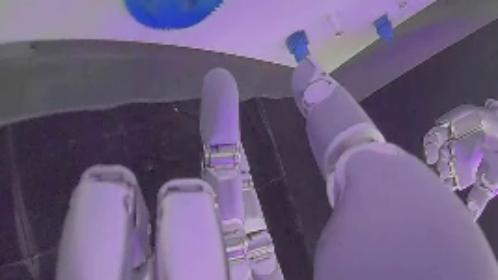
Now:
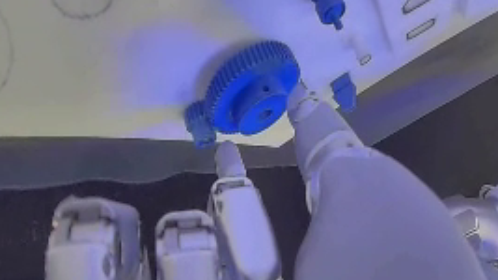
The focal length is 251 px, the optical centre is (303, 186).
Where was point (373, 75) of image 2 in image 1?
[404, 15]
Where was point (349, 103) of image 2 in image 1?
[388, 35]
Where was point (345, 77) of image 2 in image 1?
[384, 17]
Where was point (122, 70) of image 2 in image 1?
[271, 4]
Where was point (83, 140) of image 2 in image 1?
[217, 56]
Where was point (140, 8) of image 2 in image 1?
out of view
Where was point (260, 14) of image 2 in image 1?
out of view
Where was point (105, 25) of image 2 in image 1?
out of view
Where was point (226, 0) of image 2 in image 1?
out of view
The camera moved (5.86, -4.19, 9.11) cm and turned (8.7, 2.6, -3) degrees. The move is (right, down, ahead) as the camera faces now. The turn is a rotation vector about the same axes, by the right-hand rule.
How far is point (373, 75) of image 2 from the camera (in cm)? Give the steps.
In image 1: (404, 15)
Lens distortion: too large to triangulate
Depth by eye ~ 24.0 cm
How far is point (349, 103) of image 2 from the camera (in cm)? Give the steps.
In image 1: (388, 35)
Lens distortion: too large to triangulate
Depth by eye ~ 21.1 cm
